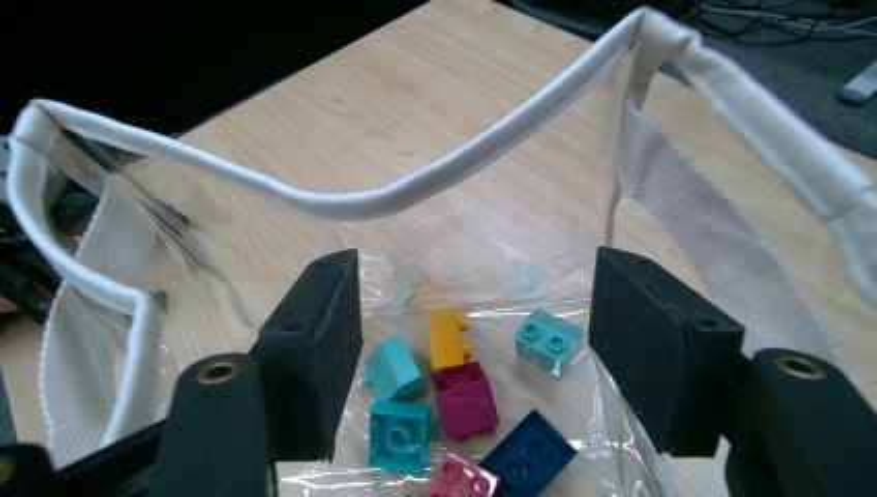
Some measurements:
Question: In standard pixel coordinates, does the teal square hollow-bottomed plastic brick at [549, 336] have a smaller x-coordinate than the teal block at [394, 377]?
A. no
B. yes
Answer: A

Question: A cursor meant for the teal block at [394, 377] was placed on the teal square hollow-bottomed plastic brick at [549, 336] by mistake. Which direction, as seen in this photo, corrects it: right or left?
A. right
B. left
Answer: B

